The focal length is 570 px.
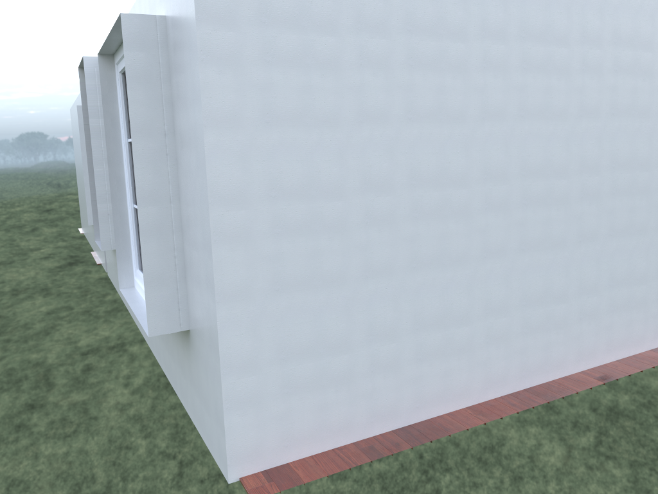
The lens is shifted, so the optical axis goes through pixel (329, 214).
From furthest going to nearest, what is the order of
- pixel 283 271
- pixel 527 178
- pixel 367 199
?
pixel 527 178 > pixel 367 199 > pixel 283 271

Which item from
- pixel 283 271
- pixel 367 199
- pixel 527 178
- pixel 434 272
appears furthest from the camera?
pixel 527 178

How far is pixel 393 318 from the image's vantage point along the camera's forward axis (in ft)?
11.8

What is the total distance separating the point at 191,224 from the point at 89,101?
13.6 ft

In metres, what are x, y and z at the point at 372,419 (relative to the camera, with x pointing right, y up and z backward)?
(0.27, -1.29, -3.59)

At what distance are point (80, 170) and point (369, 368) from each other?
8.32 m

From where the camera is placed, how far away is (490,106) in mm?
3796

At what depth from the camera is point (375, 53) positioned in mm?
3364

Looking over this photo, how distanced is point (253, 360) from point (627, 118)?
11.1ft

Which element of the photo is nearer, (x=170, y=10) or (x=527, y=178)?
(x=170, y=10)

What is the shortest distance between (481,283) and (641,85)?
2.12 m

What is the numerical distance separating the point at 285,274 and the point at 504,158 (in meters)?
1.75

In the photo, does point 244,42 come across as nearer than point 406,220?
Yes

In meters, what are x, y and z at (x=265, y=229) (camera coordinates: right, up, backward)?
(-0.35, -0.08, -3.15)

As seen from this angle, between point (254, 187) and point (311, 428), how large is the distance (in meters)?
1.48

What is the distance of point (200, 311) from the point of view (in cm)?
339

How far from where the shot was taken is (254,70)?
3040mm

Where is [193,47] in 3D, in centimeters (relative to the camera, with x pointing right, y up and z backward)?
(-70, 87, -296)

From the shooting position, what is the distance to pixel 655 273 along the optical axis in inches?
187

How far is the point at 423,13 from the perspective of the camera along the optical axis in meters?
3.49

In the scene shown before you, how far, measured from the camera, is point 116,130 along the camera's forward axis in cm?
481

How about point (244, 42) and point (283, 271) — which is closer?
point (244, 42)

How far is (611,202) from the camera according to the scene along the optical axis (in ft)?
14.5
